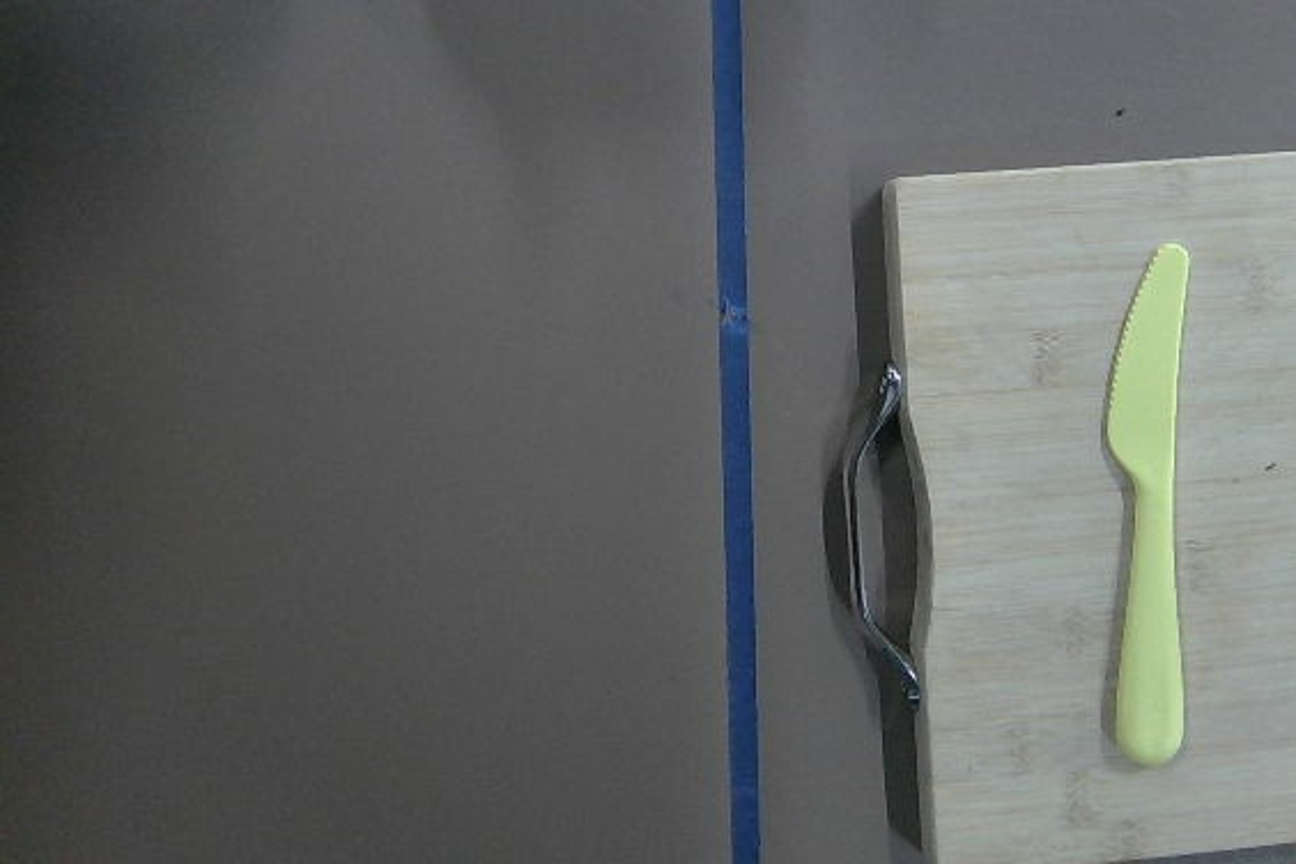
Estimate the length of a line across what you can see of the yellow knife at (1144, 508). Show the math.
True size ≈ 17.0 cm
Endpoints: (1141, 764), (1148, 263)
Size in pixels = √((1148 - 1141)² + (764 - 263)²) = 501 px
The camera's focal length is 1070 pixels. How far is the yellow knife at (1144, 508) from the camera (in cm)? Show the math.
Depth = focal length × true size / size in pixels = 1070 × 17.0 / 501 = 36.3 cm
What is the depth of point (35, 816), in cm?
35.1
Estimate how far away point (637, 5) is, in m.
0.361
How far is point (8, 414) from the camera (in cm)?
34.8
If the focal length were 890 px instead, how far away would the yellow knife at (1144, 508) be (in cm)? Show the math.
Depth = focal length × true size / size in pixels = 890 × 17.0 / 501 = 30.2 cm
